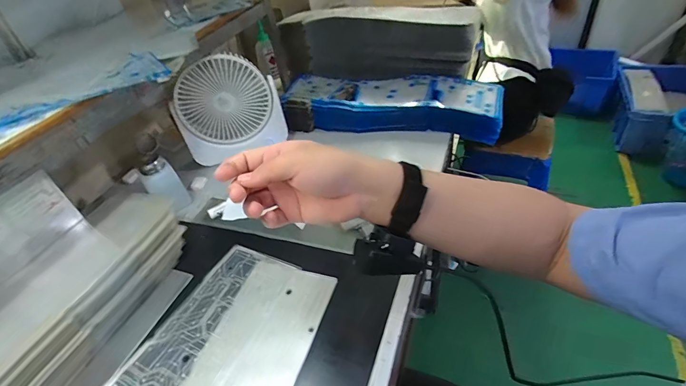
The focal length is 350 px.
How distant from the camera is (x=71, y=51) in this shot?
0.645 meters

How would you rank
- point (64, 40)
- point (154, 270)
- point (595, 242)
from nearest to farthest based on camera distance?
point (595, 242) < point (154, 270) < point (64, 40)

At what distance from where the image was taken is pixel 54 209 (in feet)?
1.585

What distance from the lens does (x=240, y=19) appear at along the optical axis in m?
0.612

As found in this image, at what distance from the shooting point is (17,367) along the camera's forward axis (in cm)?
35.8

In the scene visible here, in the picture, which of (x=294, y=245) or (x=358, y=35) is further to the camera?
(x=358, y=35)

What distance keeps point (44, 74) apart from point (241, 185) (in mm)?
522

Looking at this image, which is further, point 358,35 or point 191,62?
point 358,35

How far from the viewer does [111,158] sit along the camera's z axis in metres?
0.756

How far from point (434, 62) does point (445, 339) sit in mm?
558

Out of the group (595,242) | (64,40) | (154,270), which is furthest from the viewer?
(64,40)

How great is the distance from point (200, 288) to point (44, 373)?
6.99 inches

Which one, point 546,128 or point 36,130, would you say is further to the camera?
point 546,128

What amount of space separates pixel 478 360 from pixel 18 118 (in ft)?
2.240

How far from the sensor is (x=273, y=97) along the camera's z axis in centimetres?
67.2

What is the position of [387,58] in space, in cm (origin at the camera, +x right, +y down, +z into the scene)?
(10.1, -30.4, 79.6)

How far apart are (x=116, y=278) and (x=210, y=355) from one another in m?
0.152

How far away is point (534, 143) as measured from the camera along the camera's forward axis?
1.412m

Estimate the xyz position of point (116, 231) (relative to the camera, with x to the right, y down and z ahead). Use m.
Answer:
(-0.348, 0.060, 0.543)

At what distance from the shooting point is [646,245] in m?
0.300

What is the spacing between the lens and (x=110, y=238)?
540 millimetres

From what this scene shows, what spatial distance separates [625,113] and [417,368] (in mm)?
2259

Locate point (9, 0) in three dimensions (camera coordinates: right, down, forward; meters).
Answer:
(-0.521, -0.301, 0.551)
